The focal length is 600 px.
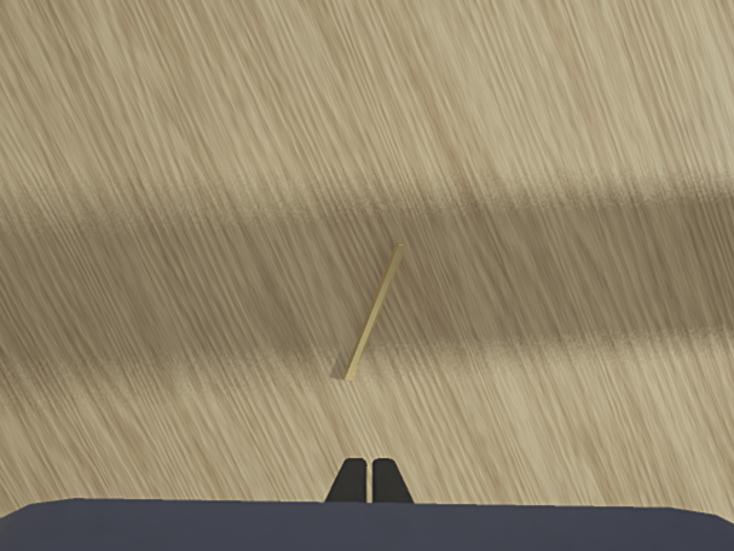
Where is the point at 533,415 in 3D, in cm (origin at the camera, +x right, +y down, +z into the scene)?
(8.6, 7.2, 31.4)

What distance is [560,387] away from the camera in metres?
0.311

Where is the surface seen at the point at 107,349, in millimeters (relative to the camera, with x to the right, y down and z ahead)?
(-134, 38, 309)

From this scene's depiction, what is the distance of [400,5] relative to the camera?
279 mm

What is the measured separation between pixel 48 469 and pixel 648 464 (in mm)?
317

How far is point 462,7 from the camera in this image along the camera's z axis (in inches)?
11.00

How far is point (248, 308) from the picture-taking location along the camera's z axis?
30.5cm

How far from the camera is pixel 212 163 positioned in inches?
11.51

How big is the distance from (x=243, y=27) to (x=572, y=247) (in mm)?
191

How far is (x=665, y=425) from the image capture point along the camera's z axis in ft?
1.031

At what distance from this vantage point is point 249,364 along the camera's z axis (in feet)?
1.017

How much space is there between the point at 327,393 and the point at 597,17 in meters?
0.224

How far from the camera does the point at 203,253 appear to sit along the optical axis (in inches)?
11.81

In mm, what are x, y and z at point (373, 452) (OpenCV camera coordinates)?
(3, 93, 318)

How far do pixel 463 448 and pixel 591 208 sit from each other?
139mm

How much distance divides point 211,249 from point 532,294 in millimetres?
162

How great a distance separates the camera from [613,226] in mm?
297
